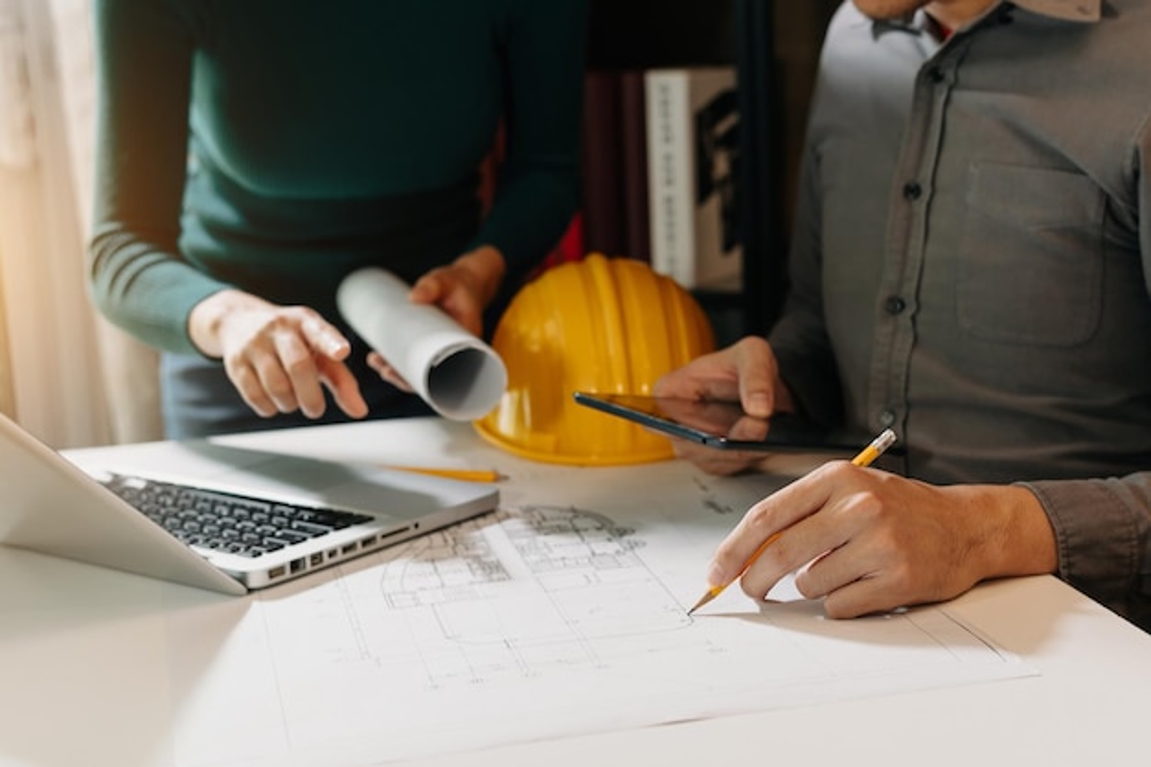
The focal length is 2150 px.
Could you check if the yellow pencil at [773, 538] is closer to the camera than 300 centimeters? Yes
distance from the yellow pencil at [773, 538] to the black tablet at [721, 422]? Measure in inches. 9.3 inches
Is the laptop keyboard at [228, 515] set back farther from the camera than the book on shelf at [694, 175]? No
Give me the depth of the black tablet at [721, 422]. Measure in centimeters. 160.7 centimeters
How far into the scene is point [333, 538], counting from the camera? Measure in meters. 1.499 meters
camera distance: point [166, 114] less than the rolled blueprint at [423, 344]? No
